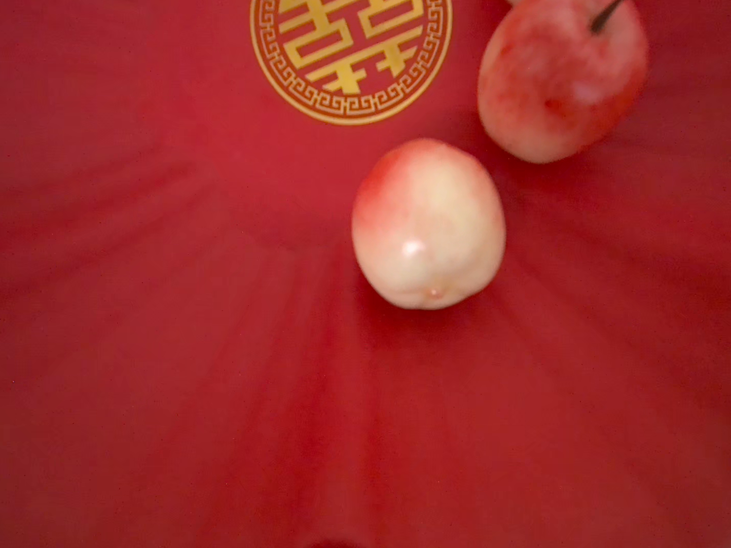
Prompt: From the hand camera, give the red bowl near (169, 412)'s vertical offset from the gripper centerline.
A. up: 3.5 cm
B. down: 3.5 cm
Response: A. up: 3.5 cm

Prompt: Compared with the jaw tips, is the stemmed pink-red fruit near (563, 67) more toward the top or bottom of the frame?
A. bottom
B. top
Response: B. top

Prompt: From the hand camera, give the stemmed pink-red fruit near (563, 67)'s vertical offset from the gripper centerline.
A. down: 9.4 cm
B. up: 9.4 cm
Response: B. up: 9.4 cm

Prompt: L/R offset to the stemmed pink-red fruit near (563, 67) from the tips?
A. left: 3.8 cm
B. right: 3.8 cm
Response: B. right: 3.8 cm

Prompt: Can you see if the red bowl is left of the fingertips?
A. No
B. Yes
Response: B. Yes

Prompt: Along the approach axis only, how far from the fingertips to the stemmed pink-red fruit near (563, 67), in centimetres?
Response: 2.0 cm.

